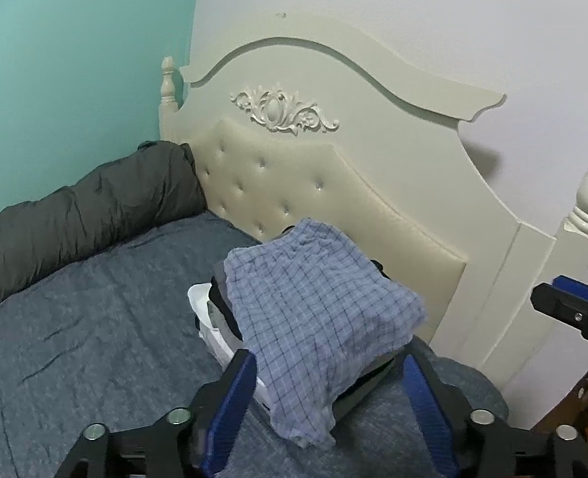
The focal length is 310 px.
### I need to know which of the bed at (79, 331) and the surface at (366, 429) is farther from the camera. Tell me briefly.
The bed at (79, 331), it's more distant.

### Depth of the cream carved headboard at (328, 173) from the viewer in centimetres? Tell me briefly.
Close to 64.0 centimetres.

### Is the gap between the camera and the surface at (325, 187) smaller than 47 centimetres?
no

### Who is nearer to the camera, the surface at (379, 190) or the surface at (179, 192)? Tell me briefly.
The surface at (379, 190), by the look of it.

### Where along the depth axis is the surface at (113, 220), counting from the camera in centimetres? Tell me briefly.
I'd say 84.4 centimetres.

